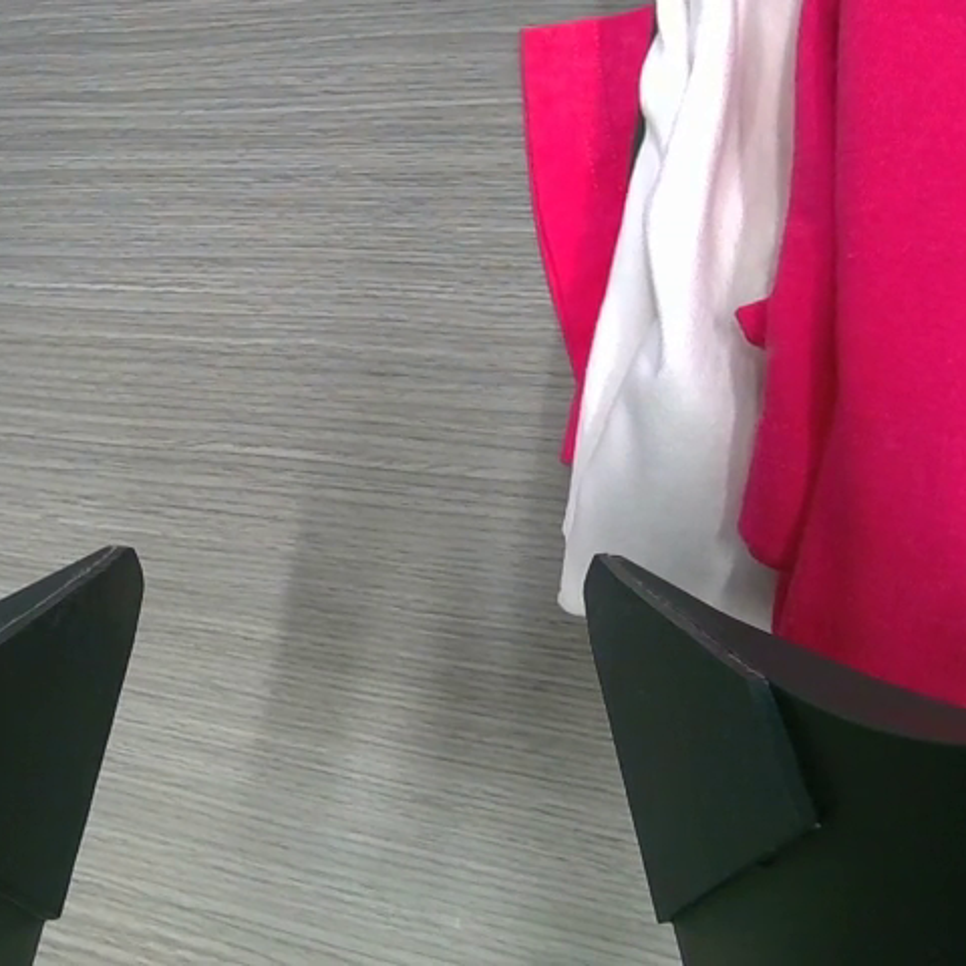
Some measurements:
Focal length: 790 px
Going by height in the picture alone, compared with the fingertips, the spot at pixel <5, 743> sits lower.
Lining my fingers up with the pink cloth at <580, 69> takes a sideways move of 65 mm to the right.
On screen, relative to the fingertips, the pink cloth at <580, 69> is higher.
